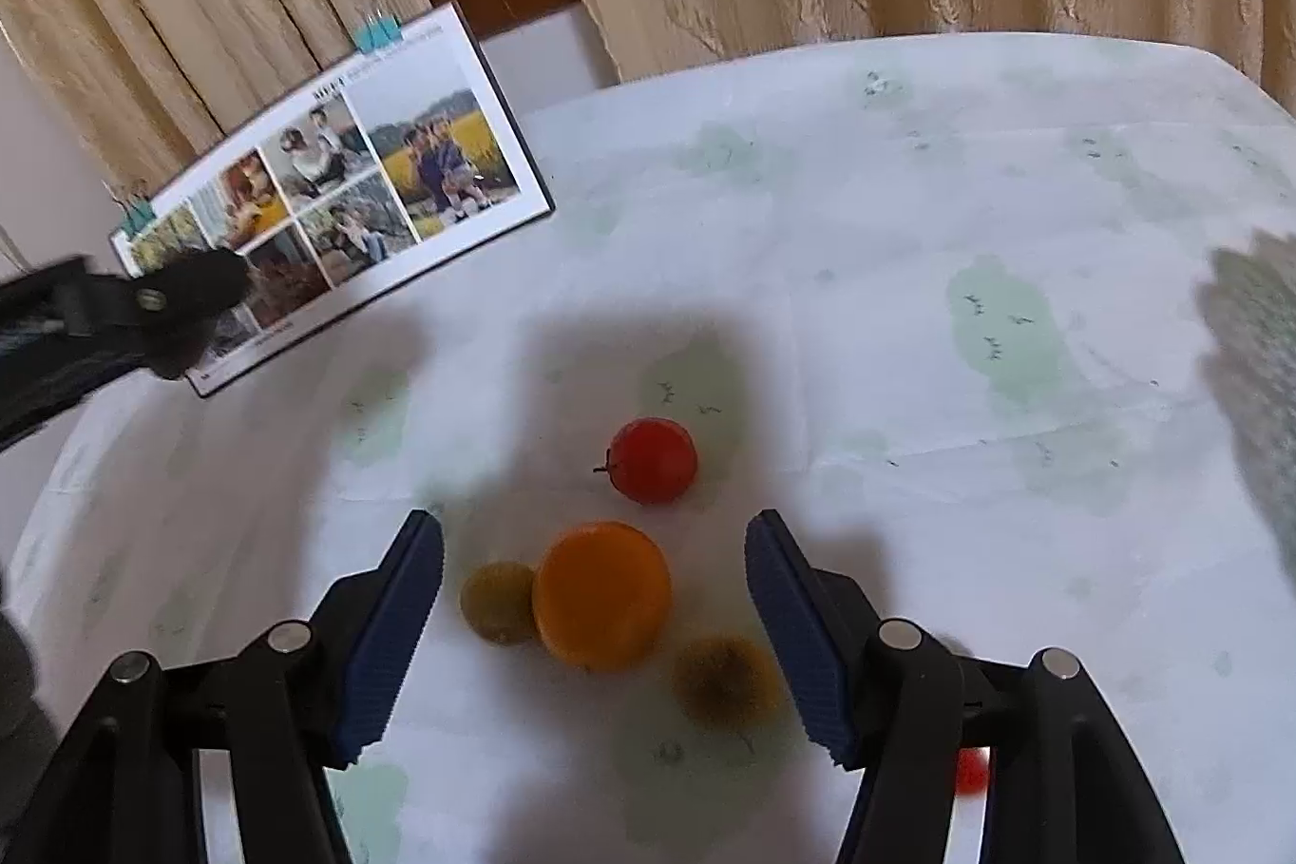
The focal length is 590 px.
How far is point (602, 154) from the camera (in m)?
0.361
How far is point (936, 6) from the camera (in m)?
0.394
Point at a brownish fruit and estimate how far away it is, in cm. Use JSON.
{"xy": [724, 679], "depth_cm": 11.9}
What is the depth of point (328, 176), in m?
0.312
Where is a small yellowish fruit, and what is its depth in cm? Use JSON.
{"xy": [498, 600], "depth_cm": 15.3}
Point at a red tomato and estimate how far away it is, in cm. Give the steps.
Position in the image: (653, 460)
Opposite edges: (609, 447), (698, 476)
Size in the image = √((698 − 609)² + (476 − 447)²) = 94 px
True size ≈ 2.8 cm
Depth = focal length × true size / size in the image = 590 × 2.8 / 94 = 17.6 cm
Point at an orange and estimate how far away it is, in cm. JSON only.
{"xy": [600, 593], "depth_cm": 13.7}
